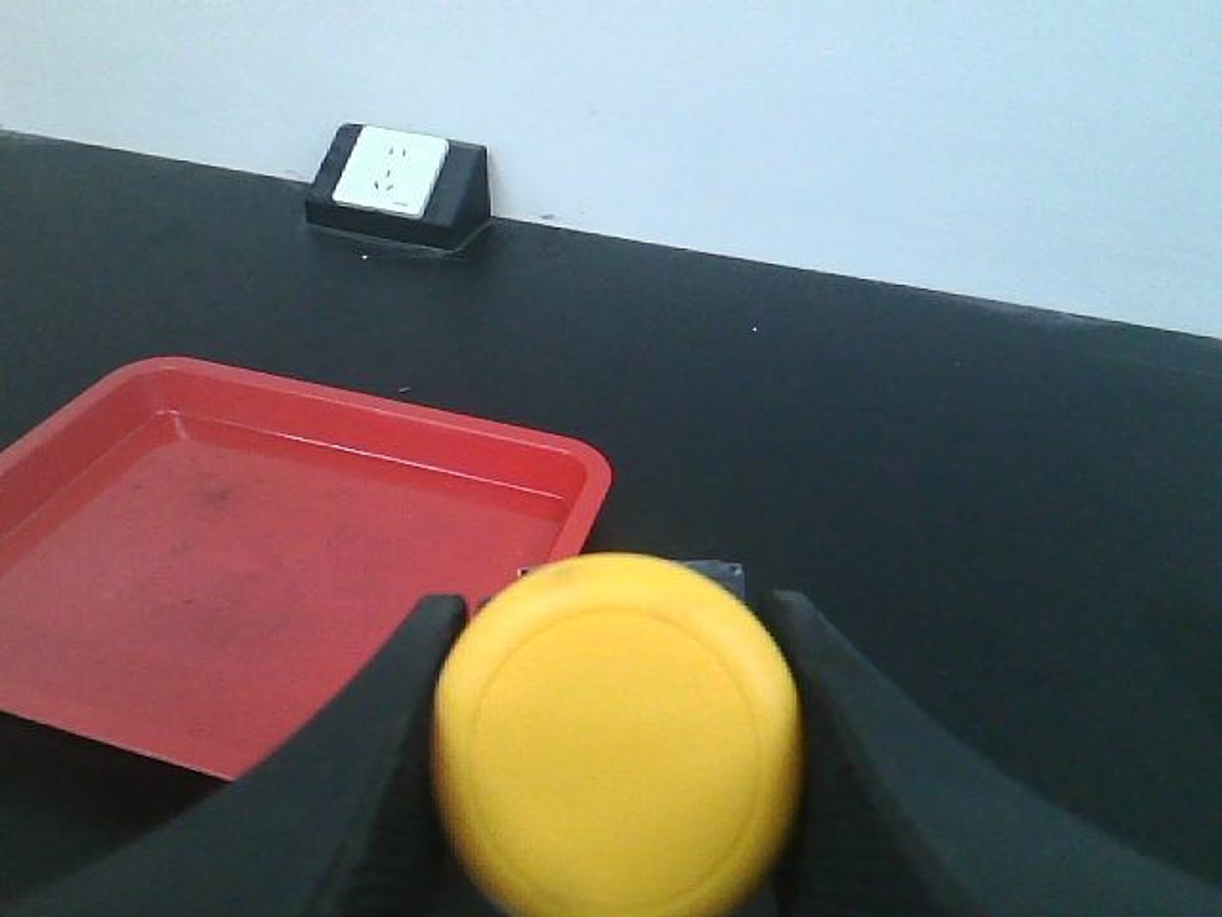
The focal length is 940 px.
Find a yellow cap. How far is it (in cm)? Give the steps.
Location: (617, 749)
Edges: (436, 735), (799, 735)
Size in pixels = 799 - 436 = 363 px
Real size ≈ 3.4 cm
Depth = focal length * real size / size in pixels = 940 * 3.4 / 363 = 8.8 cm
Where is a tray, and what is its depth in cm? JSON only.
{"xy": [222, 533], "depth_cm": 52.8}
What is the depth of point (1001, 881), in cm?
6.3
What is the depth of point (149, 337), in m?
0.698
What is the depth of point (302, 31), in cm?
86.4
